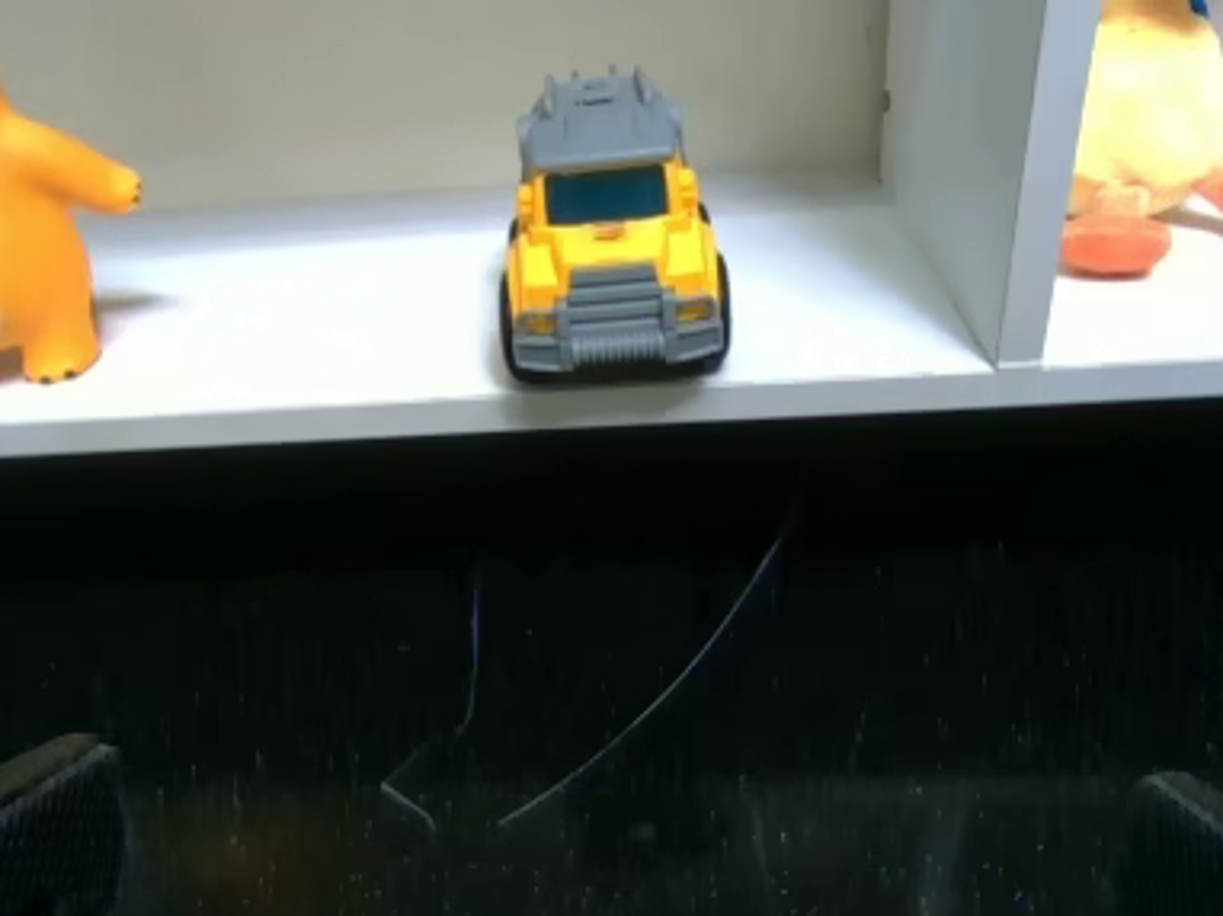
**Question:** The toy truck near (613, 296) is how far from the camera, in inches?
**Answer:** 10.5

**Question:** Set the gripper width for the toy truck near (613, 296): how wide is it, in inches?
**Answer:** 2.1

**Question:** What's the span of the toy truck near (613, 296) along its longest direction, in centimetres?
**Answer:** 8.3

